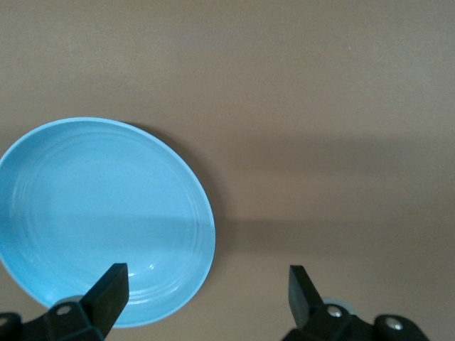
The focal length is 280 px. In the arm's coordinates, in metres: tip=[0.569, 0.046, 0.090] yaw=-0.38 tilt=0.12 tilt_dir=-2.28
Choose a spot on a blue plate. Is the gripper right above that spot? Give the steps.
Blue plate: pixel (97, 195)
Going straight down, the gripper lands at: (220, 213)
Gap right in the image: about -0.113 m
Gap up in the image: about 0.018 m
Image right, in the arm's axes = (cos(yaw), sin(yaw)) = (cos(-0.38), sin(-0.38)) = (0.929, -0.371)
Image up, in the arm's axes = (-sin(yaw), cos(yaw)) = (0.371, 0.929)
Move = gap right * image right + gap up * image up = -0.113 * (0.929, -0.371) + 0.018 * (0.371, 0.929) = (-0.098, 0.059) m
Goal = tip + move = (0.569, 0.046) + (-0.098, 0.059) = (0.471, 0.105) m
Length of the move = sqrt((-0.098)^2 + 0.059^2) = 0.114 m
Lined up (within 0.02 m)? 0.114 >= 0.02, so no
